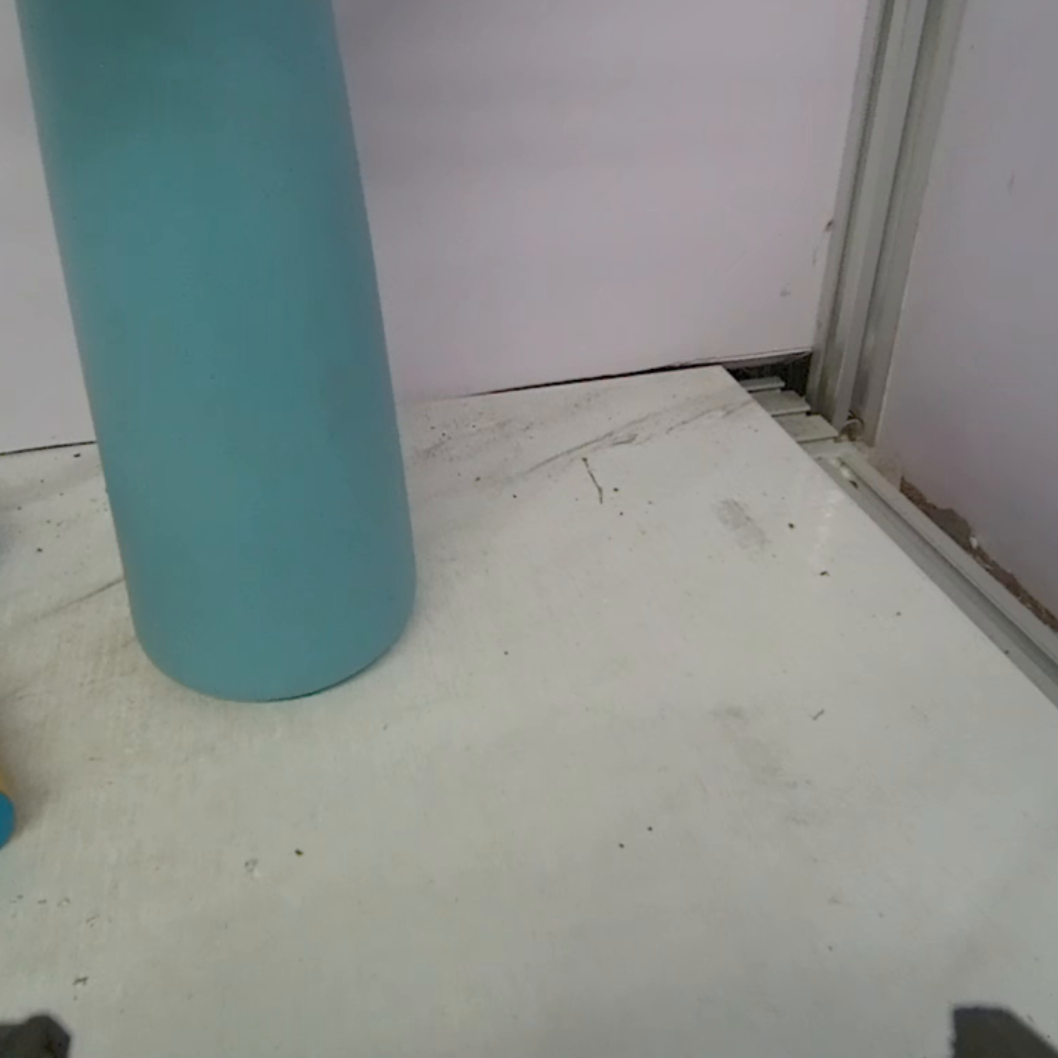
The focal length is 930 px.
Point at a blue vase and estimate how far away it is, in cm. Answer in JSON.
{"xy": [185, 66], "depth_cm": 21.3}
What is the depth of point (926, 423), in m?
0.468
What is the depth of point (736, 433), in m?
0.449
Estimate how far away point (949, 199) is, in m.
0.432
